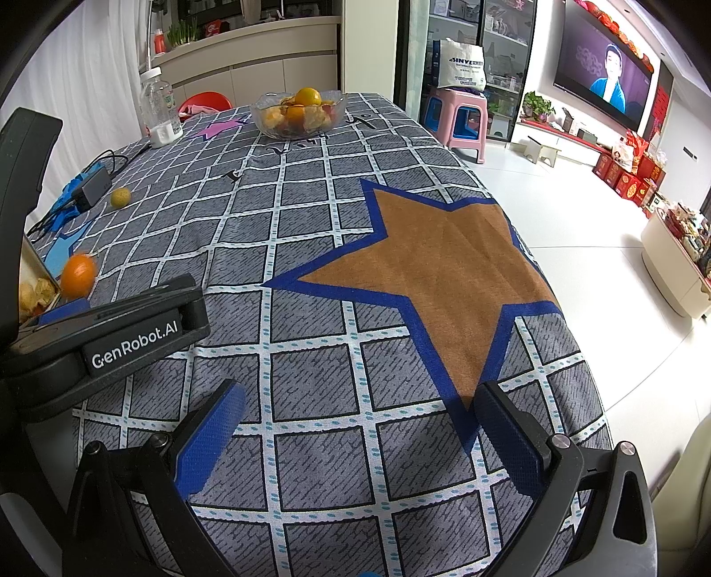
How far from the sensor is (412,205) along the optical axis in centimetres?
18.7

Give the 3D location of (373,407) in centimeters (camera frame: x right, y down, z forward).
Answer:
(0.6, 4.4, 10.8)

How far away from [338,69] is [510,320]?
156.8cm

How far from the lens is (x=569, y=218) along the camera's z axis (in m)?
1.189

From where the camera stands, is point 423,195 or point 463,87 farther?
point 463,87

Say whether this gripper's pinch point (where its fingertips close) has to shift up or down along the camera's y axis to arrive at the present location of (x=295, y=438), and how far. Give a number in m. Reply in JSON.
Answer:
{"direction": "down", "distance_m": 0.019}

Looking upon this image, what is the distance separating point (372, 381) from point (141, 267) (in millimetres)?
184

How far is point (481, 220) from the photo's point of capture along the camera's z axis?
170 millimetres

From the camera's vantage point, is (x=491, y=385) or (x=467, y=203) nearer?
(x=491, y=385)

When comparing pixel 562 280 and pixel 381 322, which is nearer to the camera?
pixel 381 322

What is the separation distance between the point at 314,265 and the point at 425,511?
0.450ft

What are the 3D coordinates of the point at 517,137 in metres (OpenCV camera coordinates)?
(1.319, -1.367, 1.676)

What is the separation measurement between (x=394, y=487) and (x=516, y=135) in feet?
8.194

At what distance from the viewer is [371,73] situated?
3.347 ft

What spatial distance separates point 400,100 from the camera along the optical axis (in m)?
1.178

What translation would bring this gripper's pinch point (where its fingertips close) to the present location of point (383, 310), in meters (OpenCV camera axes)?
(0.012, -0.033, 0.006)

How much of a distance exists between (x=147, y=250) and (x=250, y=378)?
0.495 feet

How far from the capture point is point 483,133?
1338 millimetres

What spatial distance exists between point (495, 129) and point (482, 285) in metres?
2.234

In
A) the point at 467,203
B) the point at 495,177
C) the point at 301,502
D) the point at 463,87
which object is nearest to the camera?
the point at 301,502

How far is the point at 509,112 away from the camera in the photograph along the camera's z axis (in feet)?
4.909

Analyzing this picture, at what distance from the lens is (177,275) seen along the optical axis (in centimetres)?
15.2

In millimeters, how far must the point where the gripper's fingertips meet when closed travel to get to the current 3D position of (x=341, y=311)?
34

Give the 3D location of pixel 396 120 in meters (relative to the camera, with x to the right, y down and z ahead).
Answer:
(0.051, -0.242, 0.303)

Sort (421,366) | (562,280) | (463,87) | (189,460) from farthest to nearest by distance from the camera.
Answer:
(463,87) > (562,280) > (421,366) > (189,460)

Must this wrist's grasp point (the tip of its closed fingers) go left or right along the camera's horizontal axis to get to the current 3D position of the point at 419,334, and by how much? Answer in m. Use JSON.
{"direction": "right", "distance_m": 0.028}

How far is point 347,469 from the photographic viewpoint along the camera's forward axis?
0.306 feet
